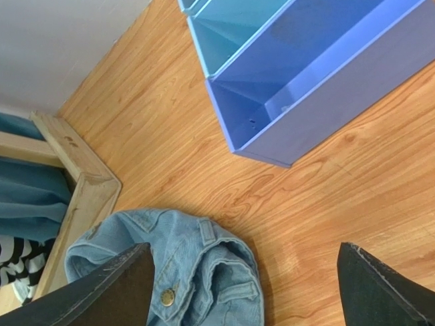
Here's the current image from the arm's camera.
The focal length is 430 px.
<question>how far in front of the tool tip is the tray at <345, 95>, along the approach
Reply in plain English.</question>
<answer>Projected onto the approach axis, the distance from the fingertips to the tray at <345, 95> comes to 17.5 centimetres.</answer>
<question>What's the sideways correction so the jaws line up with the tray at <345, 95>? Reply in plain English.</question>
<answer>The sideways correction needed to align the end effector with the tray at <345, 95> is 7.2 centimetres right.</answer>
